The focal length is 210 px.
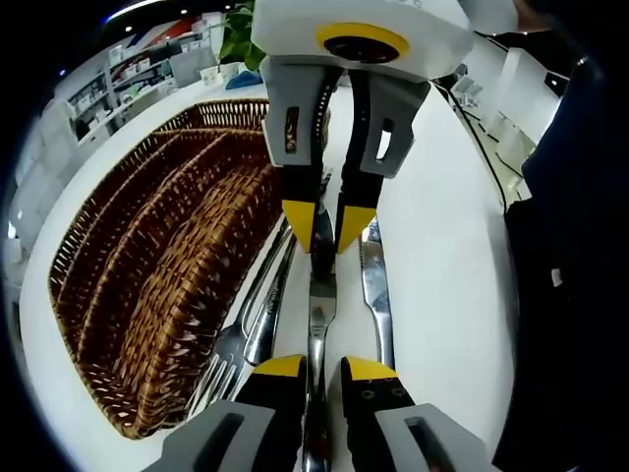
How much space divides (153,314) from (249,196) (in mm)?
119

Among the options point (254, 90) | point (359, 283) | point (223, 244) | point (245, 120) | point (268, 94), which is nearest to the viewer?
point (268, 94)

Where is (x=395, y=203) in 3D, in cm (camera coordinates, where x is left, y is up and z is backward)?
(-6.9, 5.3, -19.6)

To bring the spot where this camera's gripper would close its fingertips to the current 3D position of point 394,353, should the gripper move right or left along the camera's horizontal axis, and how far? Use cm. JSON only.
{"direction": "right", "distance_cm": 4.9}

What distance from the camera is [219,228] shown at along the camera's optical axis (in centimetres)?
10.2

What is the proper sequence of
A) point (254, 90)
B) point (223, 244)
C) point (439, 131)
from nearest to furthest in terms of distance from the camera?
point (223, 244) < point (439, 131) < point (254, 90)

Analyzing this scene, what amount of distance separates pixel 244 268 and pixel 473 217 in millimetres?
249

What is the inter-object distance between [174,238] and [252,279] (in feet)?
0.285

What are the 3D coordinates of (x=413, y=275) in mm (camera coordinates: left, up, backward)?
(-69, -16, -156)

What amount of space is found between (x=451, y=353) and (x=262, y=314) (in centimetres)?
14.3

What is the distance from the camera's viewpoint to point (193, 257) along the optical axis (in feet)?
0.465

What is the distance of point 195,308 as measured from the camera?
0.091 m

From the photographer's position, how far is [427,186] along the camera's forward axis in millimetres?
218

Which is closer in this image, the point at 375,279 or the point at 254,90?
the point at 375,279

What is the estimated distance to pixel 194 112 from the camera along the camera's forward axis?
0.751ft

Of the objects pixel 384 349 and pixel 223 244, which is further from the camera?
pixel 384 349

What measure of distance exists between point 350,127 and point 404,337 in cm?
29.9

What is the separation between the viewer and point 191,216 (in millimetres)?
160

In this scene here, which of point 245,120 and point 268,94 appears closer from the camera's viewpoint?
point 268,94

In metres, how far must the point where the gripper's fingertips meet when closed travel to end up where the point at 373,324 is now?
0.037

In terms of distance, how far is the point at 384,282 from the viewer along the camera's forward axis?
0.151m

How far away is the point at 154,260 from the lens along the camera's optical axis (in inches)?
5.14

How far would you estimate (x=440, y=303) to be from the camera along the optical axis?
14.5 cm

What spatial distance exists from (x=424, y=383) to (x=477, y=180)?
30.1cm

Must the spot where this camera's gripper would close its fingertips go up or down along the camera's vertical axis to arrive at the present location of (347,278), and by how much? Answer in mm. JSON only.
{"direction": "up", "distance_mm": 34}

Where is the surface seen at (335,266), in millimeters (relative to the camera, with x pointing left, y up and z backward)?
(-7, -8, -154)

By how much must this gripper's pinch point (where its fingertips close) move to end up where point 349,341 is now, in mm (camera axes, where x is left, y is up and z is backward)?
(-17, -6, -3)
